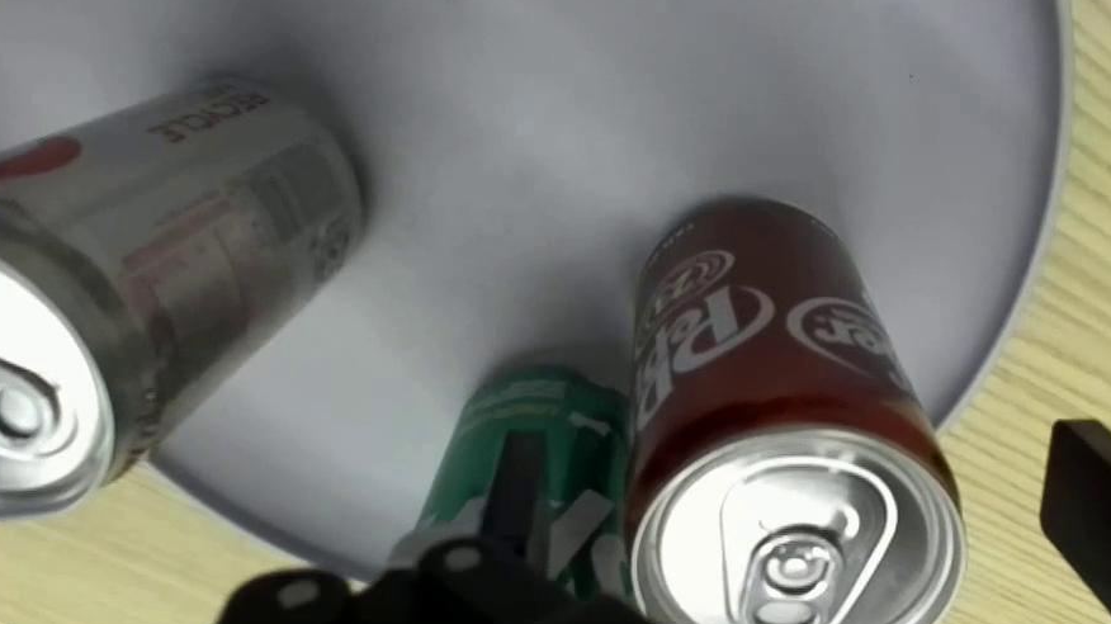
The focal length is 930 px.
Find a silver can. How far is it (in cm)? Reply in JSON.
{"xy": [209, 216], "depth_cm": 17.1}
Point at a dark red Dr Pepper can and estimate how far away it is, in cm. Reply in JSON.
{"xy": [710, 330], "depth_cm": 17.4}
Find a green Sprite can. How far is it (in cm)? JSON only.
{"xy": [552, 411], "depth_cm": 22.9}
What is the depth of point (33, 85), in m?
0.22
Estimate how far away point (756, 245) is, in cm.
20.0
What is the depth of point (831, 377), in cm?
15.2
